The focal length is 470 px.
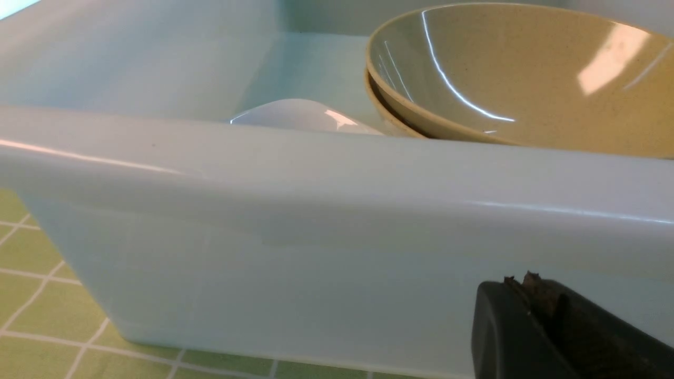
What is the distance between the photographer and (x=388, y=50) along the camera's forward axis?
34.9 centimetres

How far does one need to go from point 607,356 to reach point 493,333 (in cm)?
2.1

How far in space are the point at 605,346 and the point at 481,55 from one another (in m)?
0.335

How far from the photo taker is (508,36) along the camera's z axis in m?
0.386

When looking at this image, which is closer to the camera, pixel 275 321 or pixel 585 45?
pixel 275 321

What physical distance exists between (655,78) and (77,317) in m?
0.387

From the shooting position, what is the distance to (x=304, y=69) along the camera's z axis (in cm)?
50.6

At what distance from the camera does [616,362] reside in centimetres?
8.4

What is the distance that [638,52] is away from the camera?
342mm

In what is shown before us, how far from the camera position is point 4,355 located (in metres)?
0.233

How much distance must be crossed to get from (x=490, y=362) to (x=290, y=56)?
48.0 centimetres

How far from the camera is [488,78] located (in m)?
0.384

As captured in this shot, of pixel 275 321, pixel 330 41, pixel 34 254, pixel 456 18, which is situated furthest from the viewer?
pixel 330 41

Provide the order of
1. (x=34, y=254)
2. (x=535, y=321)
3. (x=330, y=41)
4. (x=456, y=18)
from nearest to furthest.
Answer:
(x=535, y=321), (x=34, y=254), (x=456, y=18), (x=330, y=41)

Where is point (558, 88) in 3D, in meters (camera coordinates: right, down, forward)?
(0.171, -0.084, 0.374)

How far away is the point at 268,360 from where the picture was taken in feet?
0.771

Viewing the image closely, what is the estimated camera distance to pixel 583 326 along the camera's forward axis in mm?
94

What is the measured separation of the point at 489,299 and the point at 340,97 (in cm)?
37.2

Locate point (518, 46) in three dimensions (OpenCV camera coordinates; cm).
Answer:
(14.5, -12.1, 38.5)

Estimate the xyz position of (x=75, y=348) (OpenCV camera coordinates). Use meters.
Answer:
(-0.131, 0.076, 0.237)

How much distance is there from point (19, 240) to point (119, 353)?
0.368 ft

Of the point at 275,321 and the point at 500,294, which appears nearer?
the point at 500,294

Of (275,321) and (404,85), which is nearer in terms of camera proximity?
(275,321)
